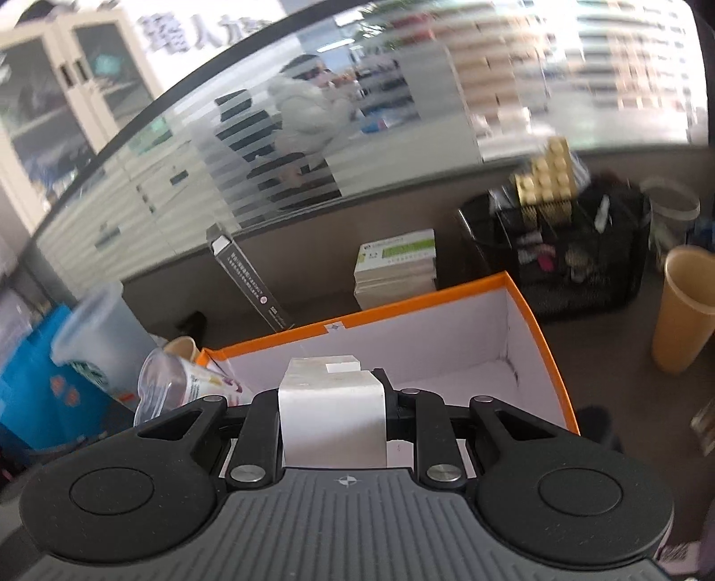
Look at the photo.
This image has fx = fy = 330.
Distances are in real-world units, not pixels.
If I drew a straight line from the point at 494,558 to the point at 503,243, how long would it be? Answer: Around 11.1 inches
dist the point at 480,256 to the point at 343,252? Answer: Around 7.0 inches
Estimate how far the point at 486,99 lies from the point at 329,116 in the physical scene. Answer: Around 6.4 inches
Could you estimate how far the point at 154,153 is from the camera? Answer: Around 14.4 inches
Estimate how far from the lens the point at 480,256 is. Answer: Around 11.6 inches
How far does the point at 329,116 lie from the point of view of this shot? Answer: Around 12.3 inches
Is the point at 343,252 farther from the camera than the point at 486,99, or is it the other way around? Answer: The point at 343,252
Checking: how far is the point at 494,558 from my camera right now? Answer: Around 1.3 inches
